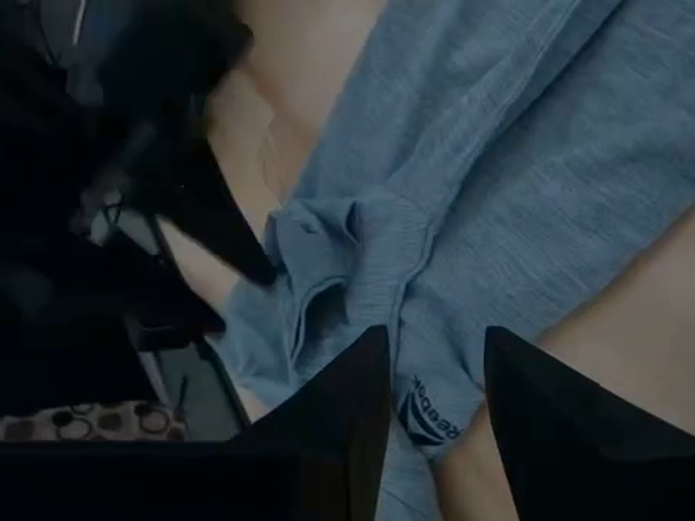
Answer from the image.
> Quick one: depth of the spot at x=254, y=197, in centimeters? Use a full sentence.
In camera coordinates, the spot at x=254, y=197 has a depth of 38.1 centimeters.
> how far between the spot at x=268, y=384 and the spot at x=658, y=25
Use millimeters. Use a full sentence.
The actual distance between the spot at x=268, y=384 and the spot at x=658, y=25 is close to 278 millimeters.
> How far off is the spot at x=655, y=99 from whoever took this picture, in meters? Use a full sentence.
Along the camera's viewing axis, the spot at x=655, y=99 is 0.163 meters out.
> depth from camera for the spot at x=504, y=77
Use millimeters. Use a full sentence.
The spot at x=504, y=77 lies at roughly 197 millimeters from the camera.
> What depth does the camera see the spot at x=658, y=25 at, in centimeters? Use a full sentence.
The estimated depth of the spot at x=658, y=25 from the camera is 16.1 centimeters.
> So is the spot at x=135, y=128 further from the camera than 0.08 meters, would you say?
Yep.
